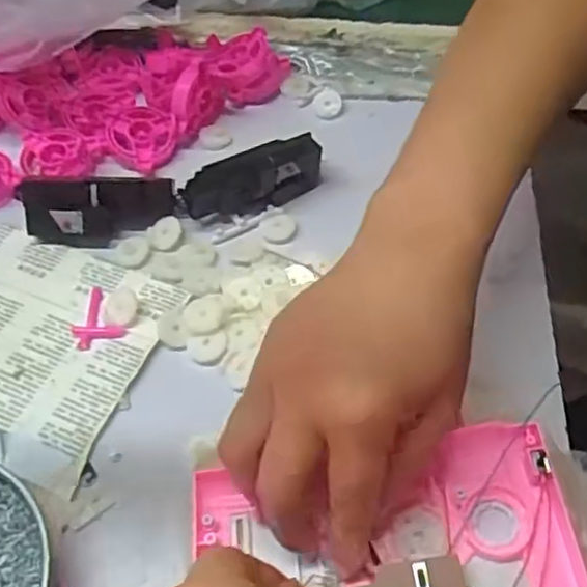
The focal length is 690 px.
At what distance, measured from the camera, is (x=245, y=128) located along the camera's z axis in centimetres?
52.6

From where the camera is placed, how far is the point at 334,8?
59.9cm

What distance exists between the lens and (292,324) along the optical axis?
0.933ft

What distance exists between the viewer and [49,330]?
0.422 meters

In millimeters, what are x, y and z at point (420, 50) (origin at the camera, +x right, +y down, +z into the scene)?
(104, -199, 553)

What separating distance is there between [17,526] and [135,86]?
34.2 centimetres

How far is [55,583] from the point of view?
339 mm

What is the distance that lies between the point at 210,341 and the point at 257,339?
0.027 metres

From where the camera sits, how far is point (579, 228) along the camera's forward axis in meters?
0.950

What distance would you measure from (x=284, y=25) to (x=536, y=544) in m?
0.451

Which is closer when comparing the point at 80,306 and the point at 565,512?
the point at 565,512

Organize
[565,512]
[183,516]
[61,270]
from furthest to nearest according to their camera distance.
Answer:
[61,270] → [183,516] → [565,512]

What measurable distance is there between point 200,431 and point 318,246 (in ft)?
0.454

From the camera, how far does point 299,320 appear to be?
0.283m

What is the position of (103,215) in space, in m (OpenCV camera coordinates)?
(-0.123, -0.051, 0.457)

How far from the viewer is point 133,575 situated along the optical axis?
0.341 meters

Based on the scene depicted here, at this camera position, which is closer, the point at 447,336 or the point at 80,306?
the point at 447,336

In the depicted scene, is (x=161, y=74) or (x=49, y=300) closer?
(x=49, y=300)

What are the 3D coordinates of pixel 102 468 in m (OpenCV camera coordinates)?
(-0.099, 0.090, 0.372)

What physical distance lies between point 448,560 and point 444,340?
9.8cm

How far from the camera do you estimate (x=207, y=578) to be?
235mm

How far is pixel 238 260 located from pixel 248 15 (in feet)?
0.867

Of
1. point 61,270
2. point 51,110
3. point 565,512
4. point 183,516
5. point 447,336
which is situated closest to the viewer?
point 447,336
